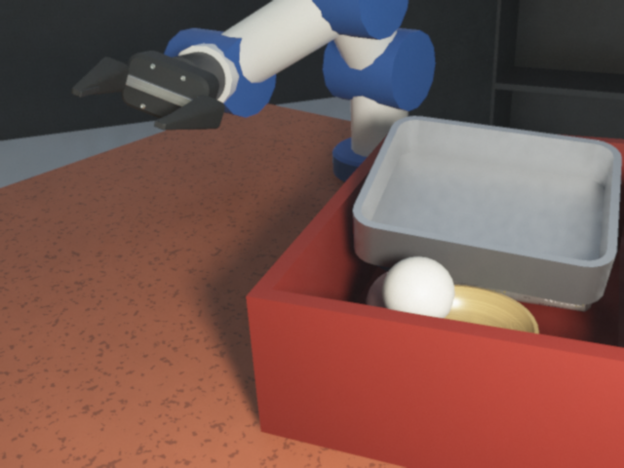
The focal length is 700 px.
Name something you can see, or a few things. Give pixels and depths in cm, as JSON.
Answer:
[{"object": "ball", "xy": [418, 288], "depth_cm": 47.2}, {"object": "tray", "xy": [494, 207], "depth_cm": 60.8}]

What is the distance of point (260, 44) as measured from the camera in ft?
2.736

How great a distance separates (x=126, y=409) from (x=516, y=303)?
0.333 metres

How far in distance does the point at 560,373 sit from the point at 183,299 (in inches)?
15.75

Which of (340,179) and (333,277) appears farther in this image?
(340,179)

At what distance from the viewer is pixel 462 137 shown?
64.6 cm

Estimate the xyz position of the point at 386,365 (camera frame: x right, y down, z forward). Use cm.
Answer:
(4.8, 8.5, 45.5)

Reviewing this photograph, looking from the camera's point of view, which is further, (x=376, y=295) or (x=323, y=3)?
(x=323, y=3)

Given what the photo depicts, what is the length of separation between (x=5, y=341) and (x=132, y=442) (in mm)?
204

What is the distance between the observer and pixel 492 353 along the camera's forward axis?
1.380 feet

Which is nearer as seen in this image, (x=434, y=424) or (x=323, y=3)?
(x=434, y=424)

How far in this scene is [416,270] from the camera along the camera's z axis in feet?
1.567

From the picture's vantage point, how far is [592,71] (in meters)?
1.943

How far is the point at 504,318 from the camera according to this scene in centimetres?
60.3

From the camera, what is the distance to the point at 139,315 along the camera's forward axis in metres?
0.680

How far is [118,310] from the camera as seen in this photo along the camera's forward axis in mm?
690

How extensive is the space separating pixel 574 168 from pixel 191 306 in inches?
15.03

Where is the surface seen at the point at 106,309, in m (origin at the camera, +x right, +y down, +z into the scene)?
(-0.203, 0.075, 0.692)
